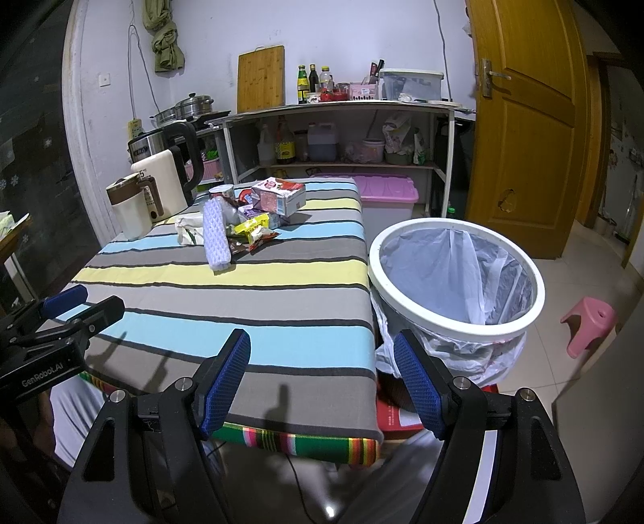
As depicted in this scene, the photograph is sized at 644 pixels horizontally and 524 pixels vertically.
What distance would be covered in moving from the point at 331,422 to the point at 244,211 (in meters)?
0.323

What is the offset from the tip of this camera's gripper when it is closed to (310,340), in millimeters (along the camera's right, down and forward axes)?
(-10, 24, 80)

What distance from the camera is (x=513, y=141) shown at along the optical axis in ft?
2.419

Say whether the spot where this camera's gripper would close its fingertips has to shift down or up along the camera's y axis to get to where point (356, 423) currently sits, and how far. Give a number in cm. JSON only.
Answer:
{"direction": "down", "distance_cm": 6.9}

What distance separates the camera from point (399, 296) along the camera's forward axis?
234 mm

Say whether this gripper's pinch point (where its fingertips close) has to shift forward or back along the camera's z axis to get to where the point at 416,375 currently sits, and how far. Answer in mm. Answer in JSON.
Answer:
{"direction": "back", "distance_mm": 44}

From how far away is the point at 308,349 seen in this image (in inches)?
7.96

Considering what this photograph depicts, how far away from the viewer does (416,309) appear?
21.7 centimetres

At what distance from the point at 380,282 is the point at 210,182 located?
1.160m

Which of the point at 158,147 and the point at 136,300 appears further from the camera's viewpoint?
the point at 158,147

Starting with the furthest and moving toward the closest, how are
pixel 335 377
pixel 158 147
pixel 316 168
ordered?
pixel 316 168, pixel 158 147, pixel 335 377

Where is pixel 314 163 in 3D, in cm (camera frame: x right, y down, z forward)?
(-2.9, -58.7, 125.8)

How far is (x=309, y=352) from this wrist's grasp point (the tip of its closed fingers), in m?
0.078

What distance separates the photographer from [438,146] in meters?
1.100

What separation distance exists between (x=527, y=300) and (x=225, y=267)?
0.399 m

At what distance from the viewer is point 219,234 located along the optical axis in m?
0.308

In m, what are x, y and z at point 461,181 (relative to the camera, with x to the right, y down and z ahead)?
(0.719, -0.457, 1.058)

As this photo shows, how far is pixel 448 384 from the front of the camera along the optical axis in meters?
0.071

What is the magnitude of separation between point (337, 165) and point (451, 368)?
119.2 cm

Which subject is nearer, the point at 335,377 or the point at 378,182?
the point at 335,377

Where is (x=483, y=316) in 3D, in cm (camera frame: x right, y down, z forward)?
(27.3, 7.5, 34.5)

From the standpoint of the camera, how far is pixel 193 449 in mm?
46

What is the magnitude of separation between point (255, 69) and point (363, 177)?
3.105 ft

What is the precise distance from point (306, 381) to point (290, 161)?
4.383 ft

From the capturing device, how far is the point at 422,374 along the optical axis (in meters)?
0.080

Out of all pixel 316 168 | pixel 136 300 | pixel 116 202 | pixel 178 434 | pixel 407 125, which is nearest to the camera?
pixel 178 434

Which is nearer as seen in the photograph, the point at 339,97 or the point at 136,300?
the point at 136,300
